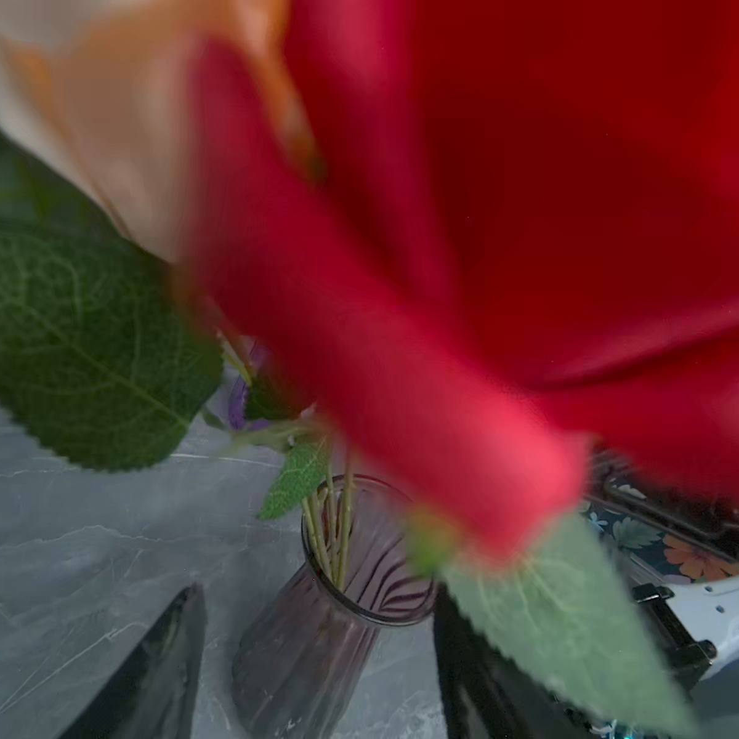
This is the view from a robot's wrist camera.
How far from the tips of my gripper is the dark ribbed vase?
23.6 centimeters
